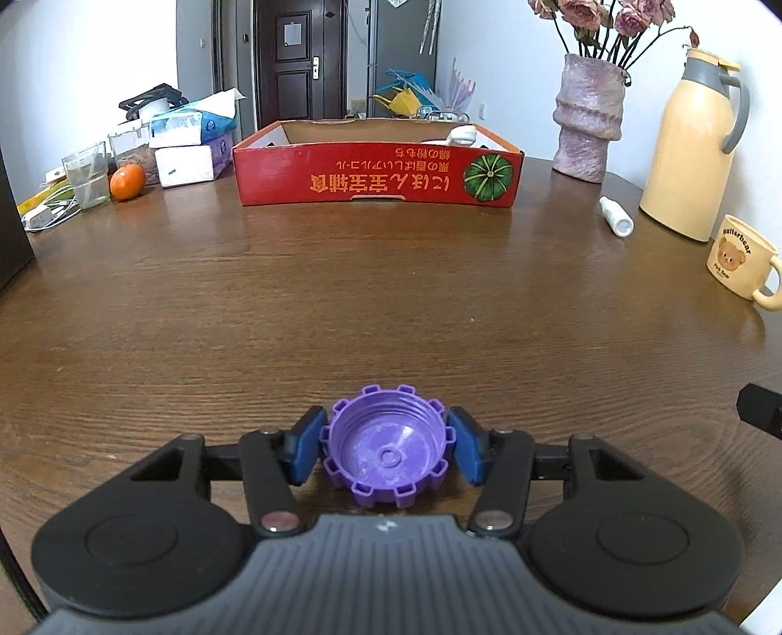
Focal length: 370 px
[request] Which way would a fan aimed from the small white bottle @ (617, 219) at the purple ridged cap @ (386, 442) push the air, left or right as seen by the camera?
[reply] Left
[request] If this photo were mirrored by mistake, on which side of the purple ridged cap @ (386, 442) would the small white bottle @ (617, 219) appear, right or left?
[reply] Left
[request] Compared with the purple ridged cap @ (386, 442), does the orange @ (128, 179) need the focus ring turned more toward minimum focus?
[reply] No
